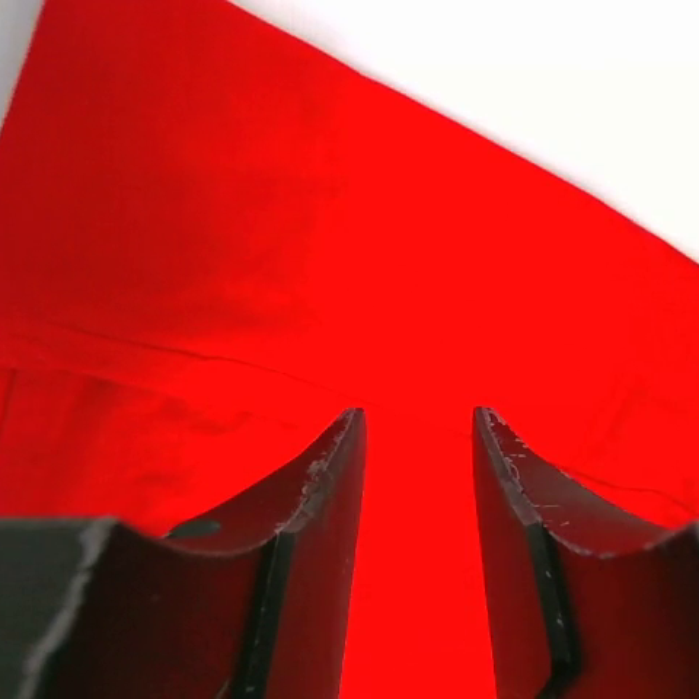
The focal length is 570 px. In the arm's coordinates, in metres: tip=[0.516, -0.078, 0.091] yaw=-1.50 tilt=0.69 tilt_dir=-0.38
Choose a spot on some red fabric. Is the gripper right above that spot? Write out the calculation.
Red fabric: pixel (232, 243)
Spot straight below the gripper: (353, 346)
Offset right in the image ≈ -0.039 m
Offset up in the image ≈ 0.039 m
Image right, in the arm's axes = (cos(yaw), sin(yaw)) = (cos(-1.50), sin(-1.50)) = (0.071, -0.997)
Image up, in the arm's axes = (-sin(yaw), cos(yaw)) = (0.997, 0.071)
Move = offset right · image right + offset up · image up = -0.039 · (0.071, -0.997) + 0.039 · (0.997, 0.071) = (0.036, 0.042) m
Target = tip + move = (0.516, -0.078) + (0.036, 0.042) = (0.552, -0.036) m
Distance to move = √(0.036² + 0.042²) = 0.055 m
Lined up (within 0.02 m)? 0.055 ≥ 0.02, so no
